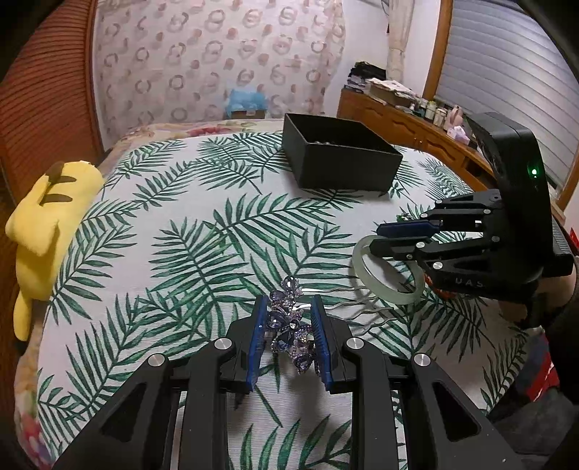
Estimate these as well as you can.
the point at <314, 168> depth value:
22.9 centimetres.
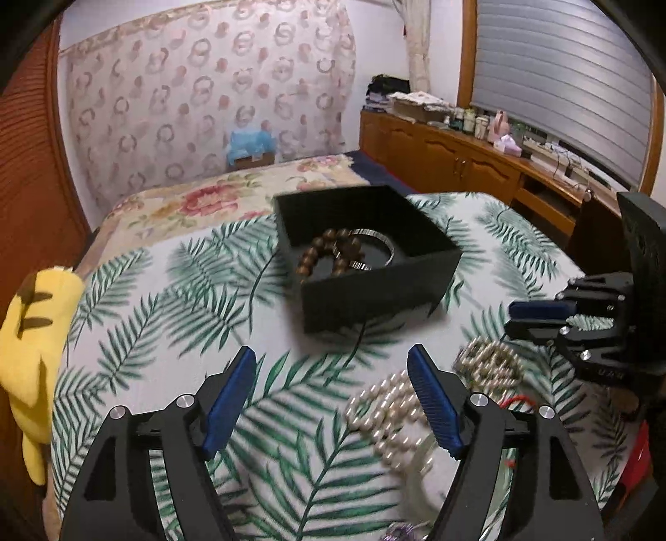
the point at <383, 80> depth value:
157.5 centimetres.
